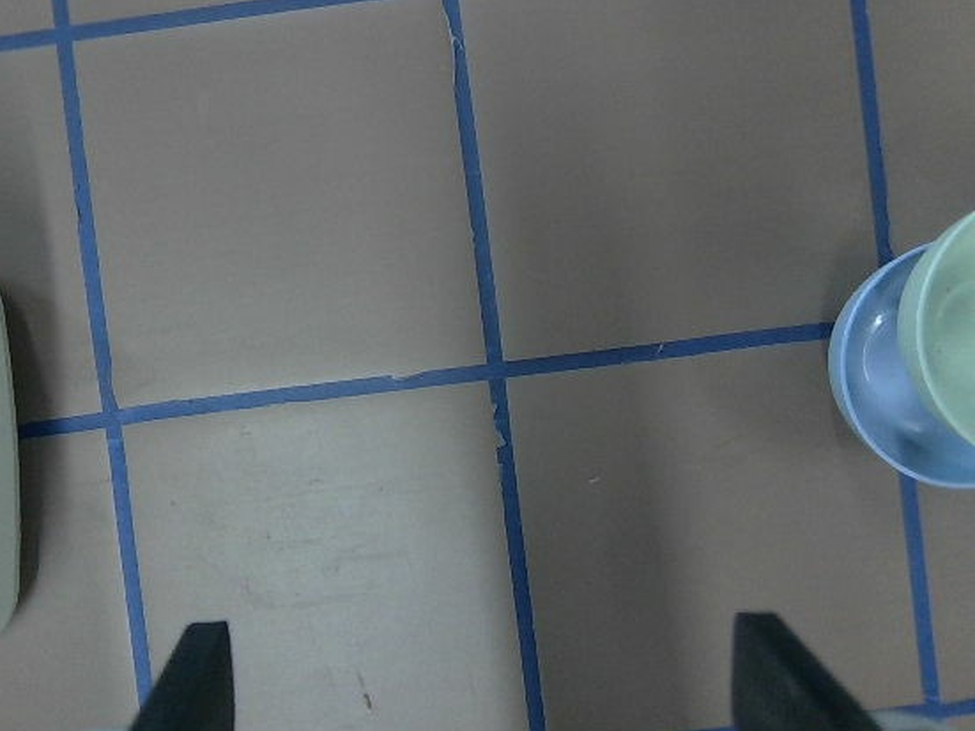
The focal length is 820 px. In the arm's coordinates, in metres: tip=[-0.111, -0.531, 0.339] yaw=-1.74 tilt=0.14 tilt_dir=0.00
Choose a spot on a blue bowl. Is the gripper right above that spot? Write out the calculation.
Blue bowl: at (882, 407)
Where the gripper would land: (453, 451)
Error right in the image ~ 0.237 m
Error up in the image ~ 0.024 m
Image right, in the arm's axes = (cos(yaw), sin(yaw)) = (cos(-1.74), sin(-1.74)) = (-0.168, -0.986)
Image up, in the arm's axes = (-sin(yaw), cos(yaw)) = (0.986, -0.168)
Move = error right * image right + error up * image up = 0.237 * (-0.168, -0.986) + 0.024 * (0.986, -0.168) = (-0.016, -0.238) m
Target = tip + move = (-0.111, -0.531) + (-0.016, -0.238) = (-0.127, -0.769) m
Distance to move = sqrt((-0.016)**2 + (-0.238)**2) = 0.239 m
Lined up (within 0.02 m)? 0.239 >= 0.02, so no
